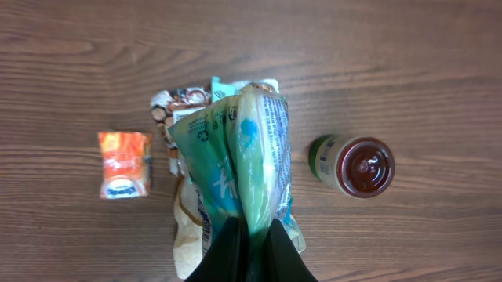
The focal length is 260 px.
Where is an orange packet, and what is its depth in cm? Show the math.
Location: (124, 145)
Edge pixels: (124, 131), (124, 197)
Apparent size = 197 - 131 = 66 px
Physical size ≈ 7.3 cm
Distance = focal length · physical size / apparent size = 260 · 7.3 / 66 = 28.8 cm
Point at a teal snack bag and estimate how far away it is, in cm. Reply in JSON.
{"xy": [230, 137], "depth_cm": 9.5}
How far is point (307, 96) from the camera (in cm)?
33.2
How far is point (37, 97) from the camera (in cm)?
28.9
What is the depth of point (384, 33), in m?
0.342
